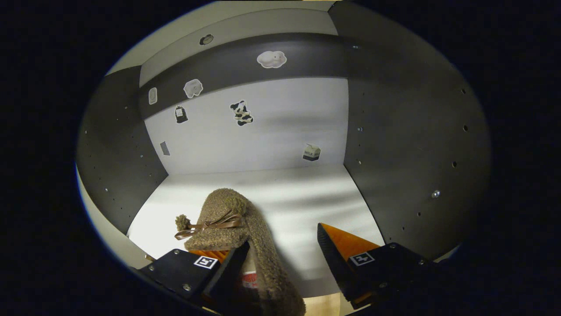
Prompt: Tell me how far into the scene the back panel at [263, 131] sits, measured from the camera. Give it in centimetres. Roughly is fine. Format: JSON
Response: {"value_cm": 27}

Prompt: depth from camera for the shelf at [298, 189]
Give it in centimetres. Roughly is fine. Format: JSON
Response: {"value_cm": 26}

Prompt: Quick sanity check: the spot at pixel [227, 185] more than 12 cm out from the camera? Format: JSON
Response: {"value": true}

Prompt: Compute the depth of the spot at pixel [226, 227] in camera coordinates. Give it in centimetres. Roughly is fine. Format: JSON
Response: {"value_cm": 11}

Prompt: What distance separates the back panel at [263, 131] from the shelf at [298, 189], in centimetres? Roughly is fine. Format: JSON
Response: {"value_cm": 14}

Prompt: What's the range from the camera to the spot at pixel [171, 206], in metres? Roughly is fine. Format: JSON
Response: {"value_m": 0.22}

